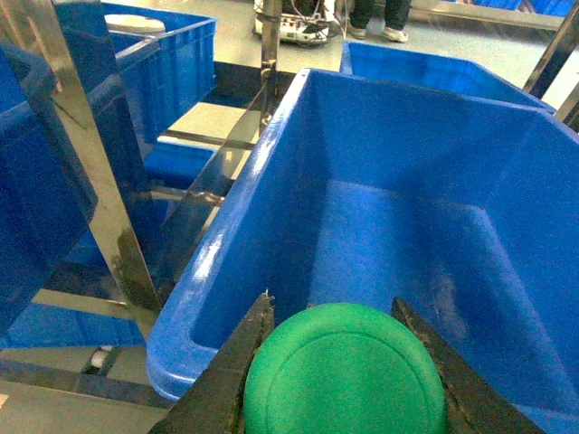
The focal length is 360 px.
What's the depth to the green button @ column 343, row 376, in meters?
around 0.067 meters
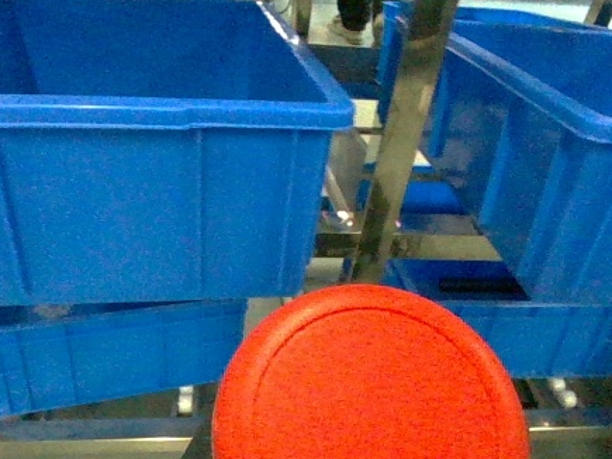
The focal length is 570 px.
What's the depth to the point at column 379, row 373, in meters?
around 0.070 meters
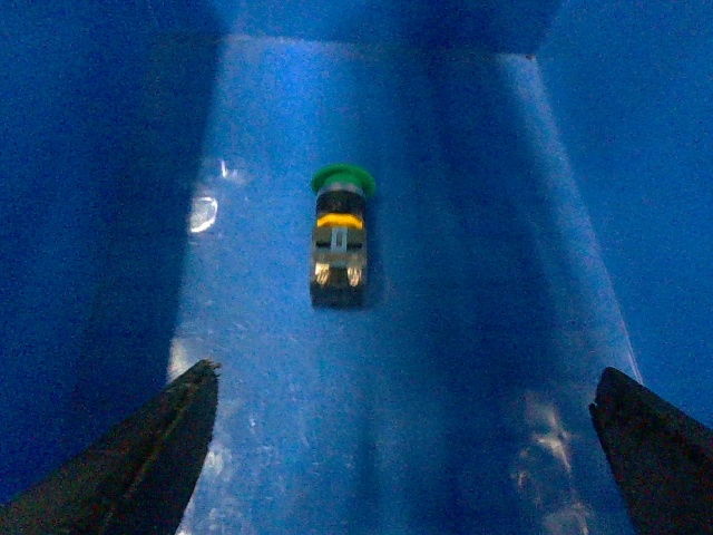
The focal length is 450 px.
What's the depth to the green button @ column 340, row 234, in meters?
around 0.245 meters
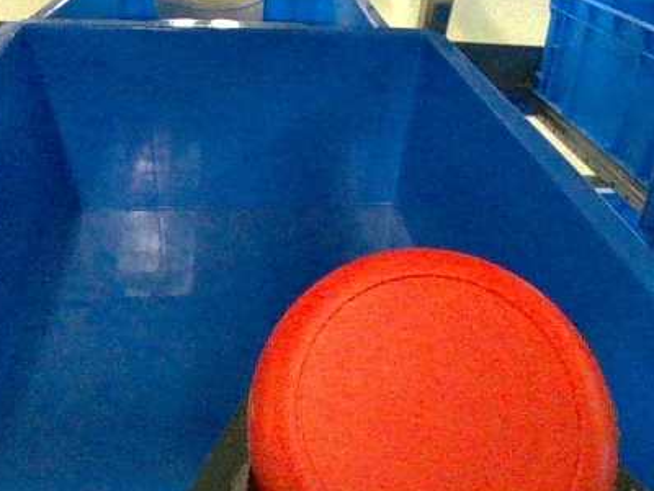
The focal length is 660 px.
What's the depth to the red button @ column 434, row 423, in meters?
around 0.065 meters
